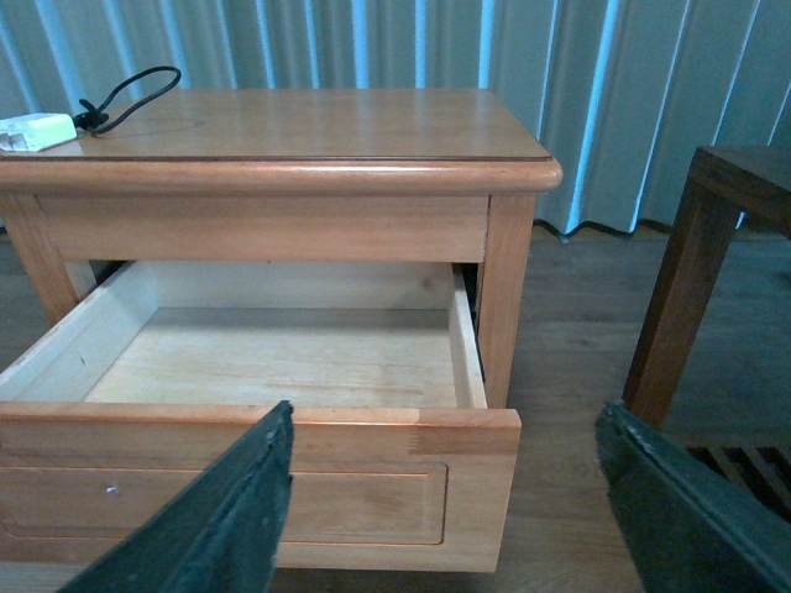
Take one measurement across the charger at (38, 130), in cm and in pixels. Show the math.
True span ≈ 3.1 cm
Edges: (38, 114), (38, 151)
Span in pixels = 151 − 114 = 37 px
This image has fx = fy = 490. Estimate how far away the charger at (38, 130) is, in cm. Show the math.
Depth = focal length × true span ÷ span in pixels = 490 × 3.1 ÷ 37 = 41.1 cm
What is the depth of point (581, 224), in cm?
139.9
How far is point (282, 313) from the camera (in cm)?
55.3
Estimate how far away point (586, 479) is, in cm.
70.2
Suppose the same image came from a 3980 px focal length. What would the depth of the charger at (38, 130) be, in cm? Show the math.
Depth = focal length × true span ÷ span in pixels = 3980 × 3.1 ÷ 37 = 333.5 cm
